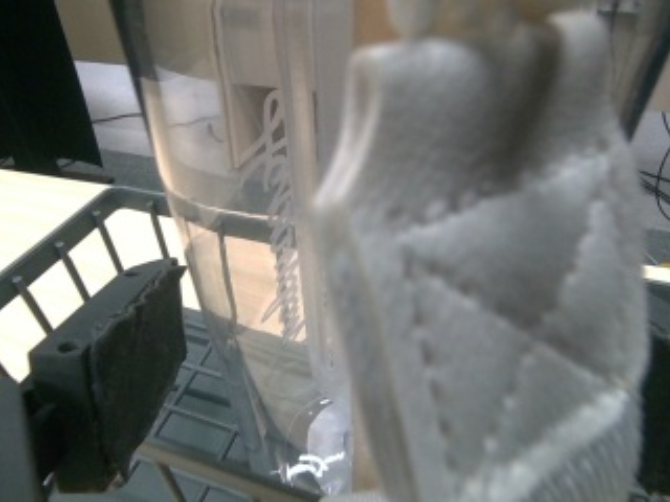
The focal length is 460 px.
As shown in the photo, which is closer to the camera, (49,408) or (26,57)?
(49,408)

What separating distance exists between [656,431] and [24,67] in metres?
1.426

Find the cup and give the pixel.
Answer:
(237, 298)

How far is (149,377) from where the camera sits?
0.079 m

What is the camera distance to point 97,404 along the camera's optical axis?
0.065 meters

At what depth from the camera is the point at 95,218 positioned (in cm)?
17.8

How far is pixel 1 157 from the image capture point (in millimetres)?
1266

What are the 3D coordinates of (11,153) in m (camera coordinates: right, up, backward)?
(-0.922, 0.278, -1.248)

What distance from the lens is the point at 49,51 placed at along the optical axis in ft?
3.537

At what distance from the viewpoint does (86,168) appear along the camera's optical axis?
1443 mm

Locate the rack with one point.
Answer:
[28,279]

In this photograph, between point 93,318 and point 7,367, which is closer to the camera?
point 93,318

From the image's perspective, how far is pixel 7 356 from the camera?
248 millimetres

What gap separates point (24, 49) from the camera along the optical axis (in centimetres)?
108.2

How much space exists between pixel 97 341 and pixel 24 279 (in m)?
0.115

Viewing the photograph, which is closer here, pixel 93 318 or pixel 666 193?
pixel 93 318

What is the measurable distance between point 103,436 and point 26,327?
249 millimetres

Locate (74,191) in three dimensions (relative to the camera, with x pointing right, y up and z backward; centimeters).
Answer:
(-22.6, 5.2, -38.3)

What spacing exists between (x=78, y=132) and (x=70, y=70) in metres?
0.183
